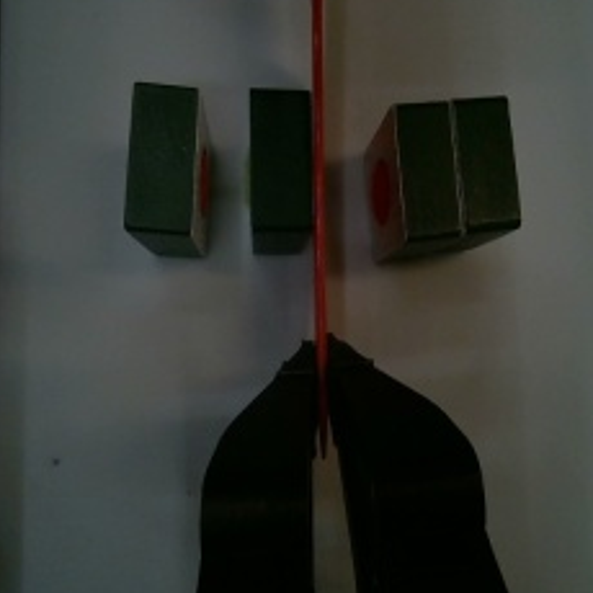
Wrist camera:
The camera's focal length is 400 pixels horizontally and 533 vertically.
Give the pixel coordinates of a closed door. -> not in this picture
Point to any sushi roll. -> <447, 168>
